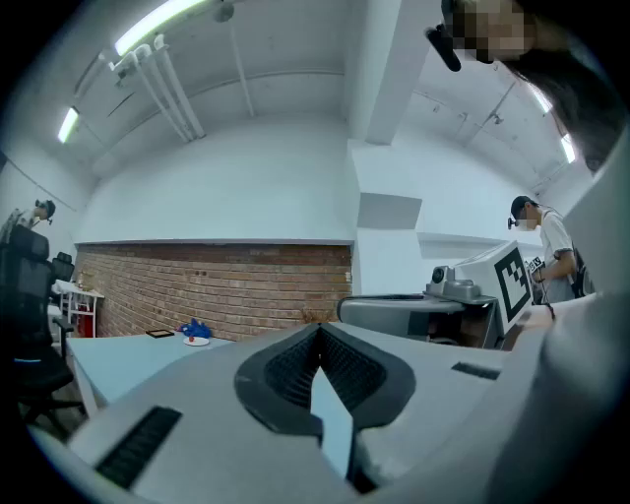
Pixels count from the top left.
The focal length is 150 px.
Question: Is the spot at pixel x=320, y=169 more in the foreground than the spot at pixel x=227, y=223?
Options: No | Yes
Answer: No

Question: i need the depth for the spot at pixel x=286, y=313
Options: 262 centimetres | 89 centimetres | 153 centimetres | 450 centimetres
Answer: 89 centimetres

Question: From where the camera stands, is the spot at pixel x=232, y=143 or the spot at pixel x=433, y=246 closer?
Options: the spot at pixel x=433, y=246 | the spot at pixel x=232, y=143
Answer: the spot at pixel x=433, y=246

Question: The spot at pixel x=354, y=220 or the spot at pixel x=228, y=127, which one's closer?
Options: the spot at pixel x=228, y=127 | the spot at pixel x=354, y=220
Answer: the spot at pixel x=354, y=220

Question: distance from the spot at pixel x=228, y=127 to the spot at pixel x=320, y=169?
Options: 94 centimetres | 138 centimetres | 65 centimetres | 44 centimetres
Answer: 138 centimetres

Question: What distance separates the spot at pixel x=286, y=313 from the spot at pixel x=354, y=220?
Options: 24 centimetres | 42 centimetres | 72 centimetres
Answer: 72 centimetres

